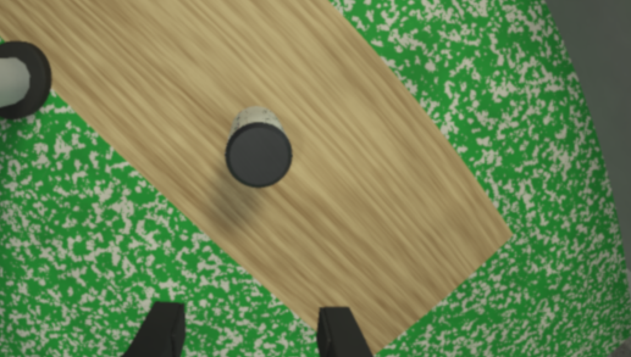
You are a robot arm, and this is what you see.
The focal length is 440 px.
Find the real distance, not the image one, between point x=221, y=176 and the can at x=258, y=149. Answer in a sentence. -> The distance separating point x=221, y=176 and the can at x=258, y=149 is roughly 15.0 cm.
how far away is the can at x=258, y=149 from the camera in this shot
Answer in a sentence. -> From the viewpoint of this photo, the can at x=258, y=149 is 33.1 cm away.
what is distance of point x=383, y=197 to the camera
Answer in a sentence. -> Measured from the camera, point x=383, y=197 is 50.2 cm away.
depth from camera for point x=472, y=255
Answer in a sentence. -> The distance between the lens and point x=472, y=255 is 54.3 cm.
